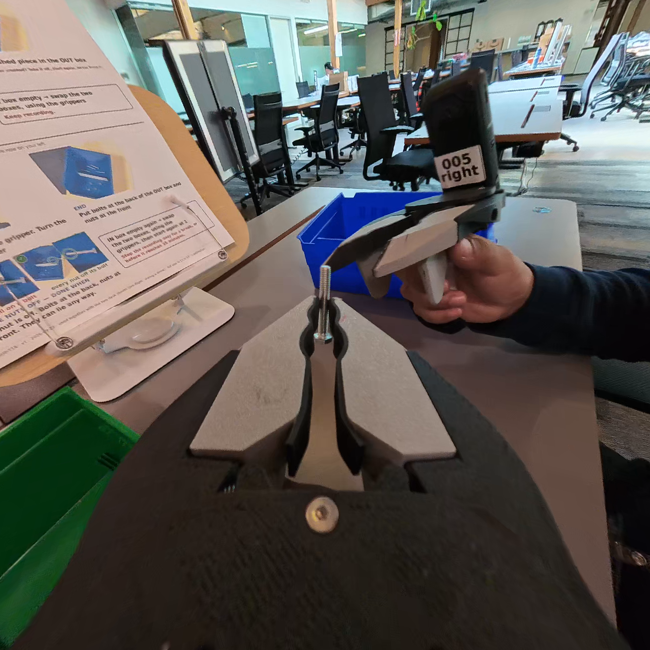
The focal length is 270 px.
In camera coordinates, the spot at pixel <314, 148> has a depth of 3.665 metres.
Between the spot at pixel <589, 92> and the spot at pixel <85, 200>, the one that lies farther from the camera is the spot at pixel <589, 92>.
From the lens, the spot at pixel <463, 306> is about 0.270 metres away.
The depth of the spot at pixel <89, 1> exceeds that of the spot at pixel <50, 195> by 4.363 metres.
